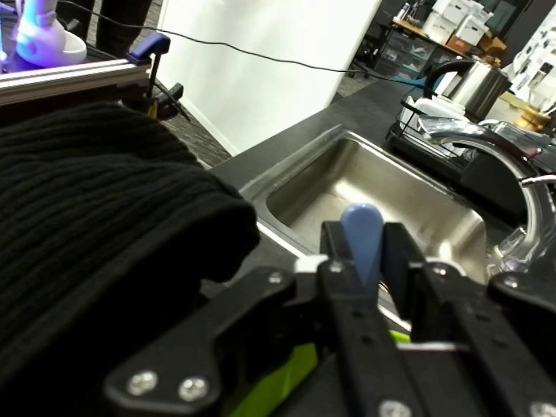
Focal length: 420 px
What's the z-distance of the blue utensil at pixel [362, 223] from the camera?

160 mm

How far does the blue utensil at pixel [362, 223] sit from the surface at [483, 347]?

78 mm

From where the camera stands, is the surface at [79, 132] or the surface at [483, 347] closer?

the surface at [483, 347]

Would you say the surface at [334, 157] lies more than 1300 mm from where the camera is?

nope

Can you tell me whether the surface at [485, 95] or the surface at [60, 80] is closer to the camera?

the surface at [60, 80]

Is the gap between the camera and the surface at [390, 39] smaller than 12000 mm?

yep

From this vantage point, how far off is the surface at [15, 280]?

132 mm

